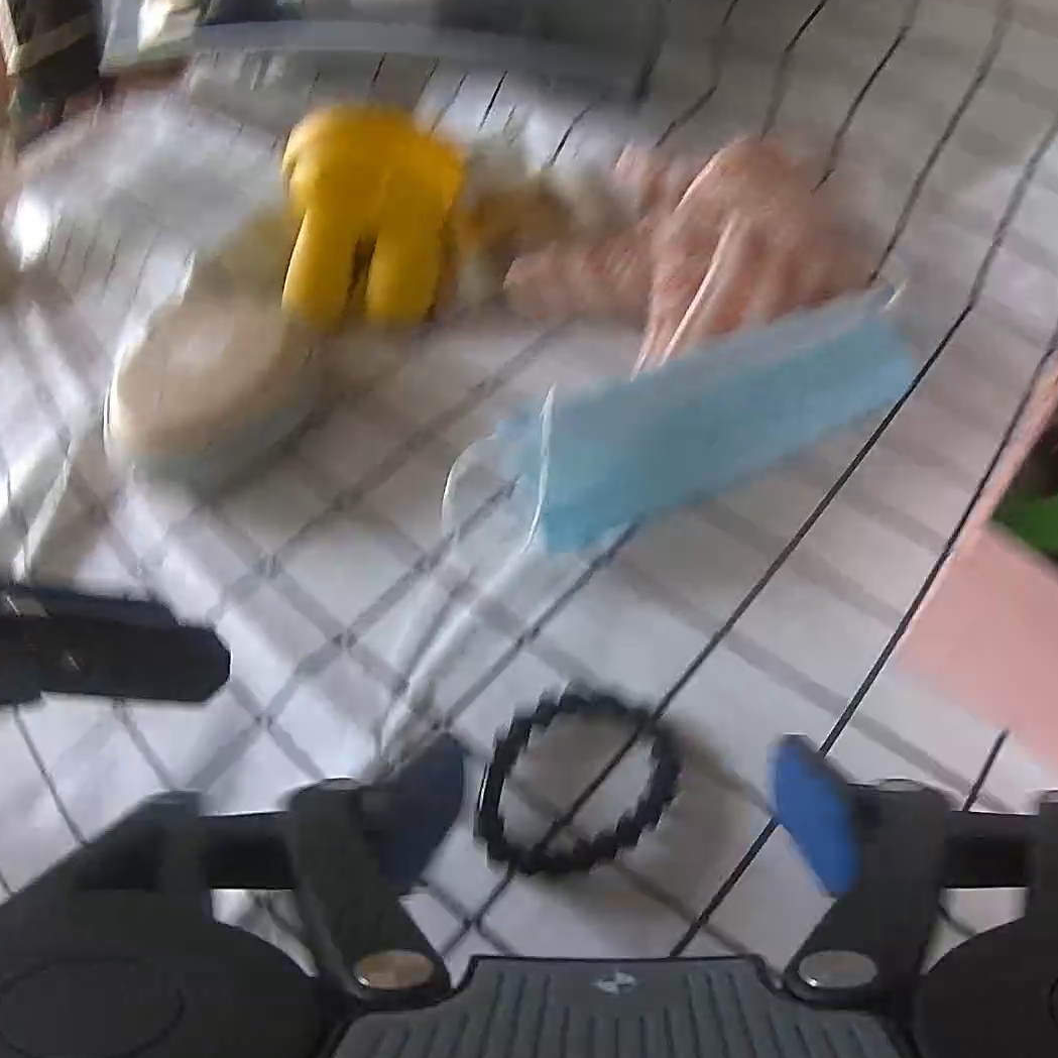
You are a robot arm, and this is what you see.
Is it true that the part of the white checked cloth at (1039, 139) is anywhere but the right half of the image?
No.
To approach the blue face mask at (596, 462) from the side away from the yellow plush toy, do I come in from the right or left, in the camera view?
Right.
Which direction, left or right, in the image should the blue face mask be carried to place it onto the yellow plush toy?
Left.
